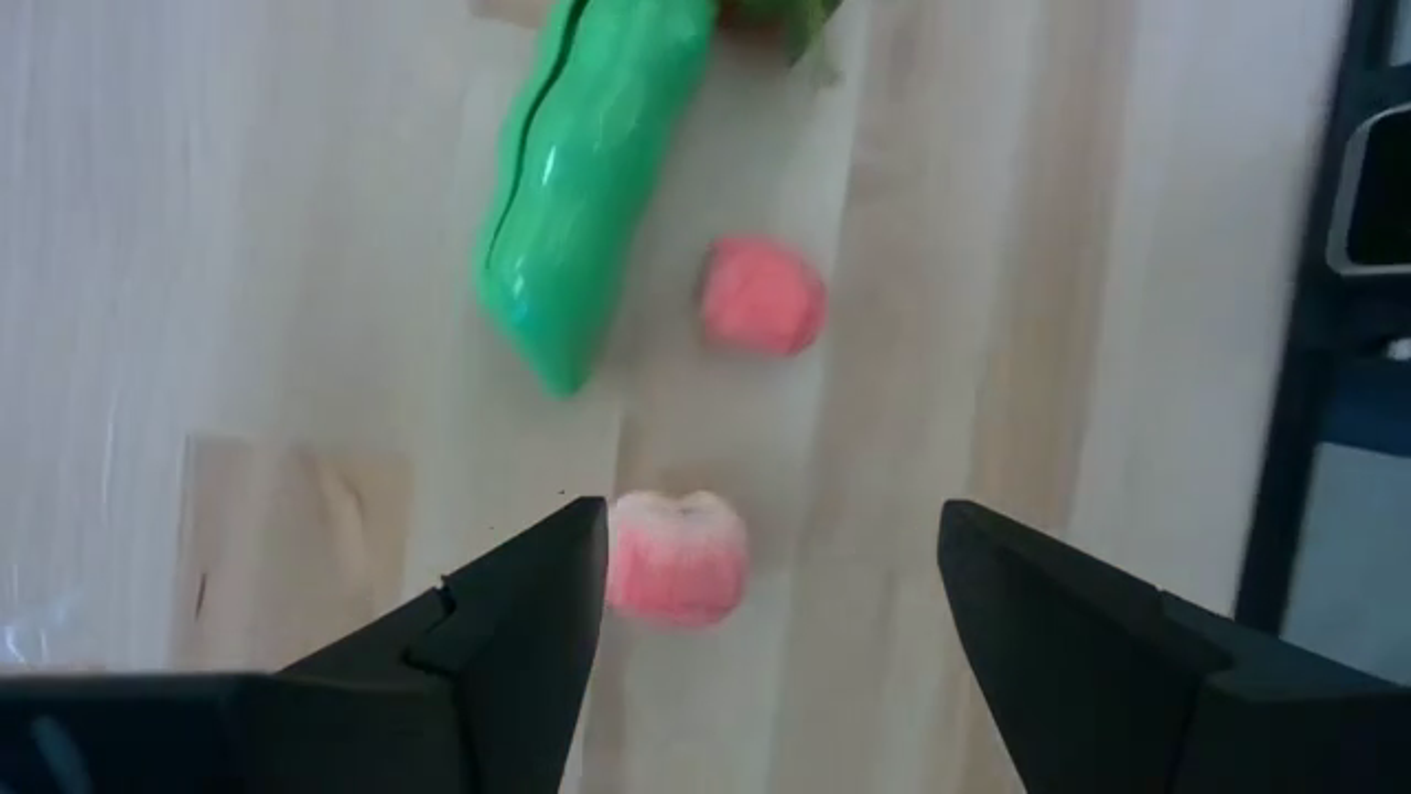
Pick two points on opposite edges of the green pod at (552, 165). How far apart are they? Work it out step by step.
Real span ≈ 2.9 cm
Edges: (499, 146), (647, 201)
Span in pixels = √((647 − 499)² + (201 − 146)²) = 158 px
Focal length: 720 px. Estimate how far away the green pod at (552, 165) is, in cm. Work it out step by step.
Depth = focal length × real span ÷ span in pixels = 720 × 2.9 ÷ 158 = 13.2 cm
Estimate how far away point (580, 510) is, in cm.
10.0
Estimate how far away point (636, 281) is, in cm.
15.9
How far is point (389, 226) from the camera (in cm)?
14.6
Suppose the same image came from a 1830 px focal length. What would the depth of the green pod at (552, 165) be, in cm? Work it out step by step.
Depth = focal length × real span ÷ span in pixels = 1830 × 2.9 ÷ 158 = 33.6 cm
